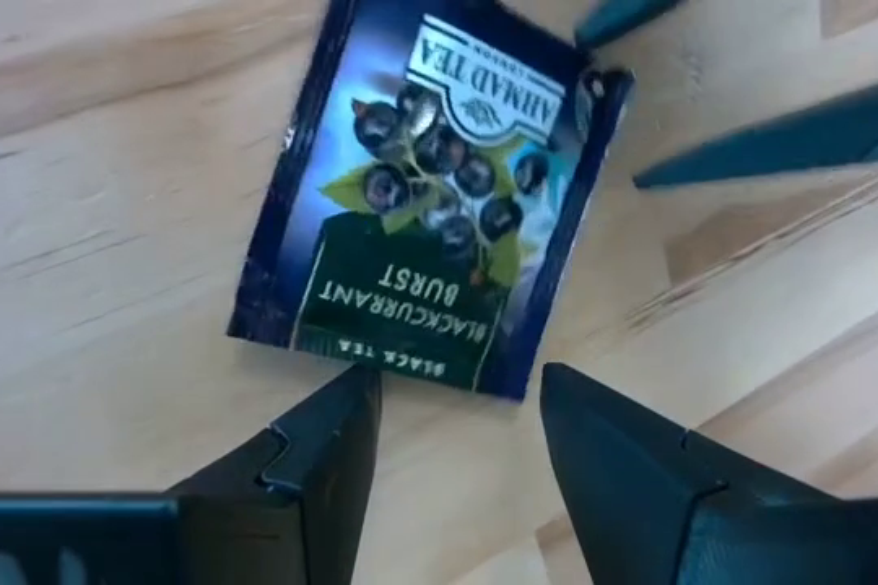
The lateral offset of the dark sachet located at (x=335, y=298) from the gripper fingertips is 1.0 in to the left.
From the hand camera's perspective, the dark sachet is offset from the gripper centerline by 0.9 in up.
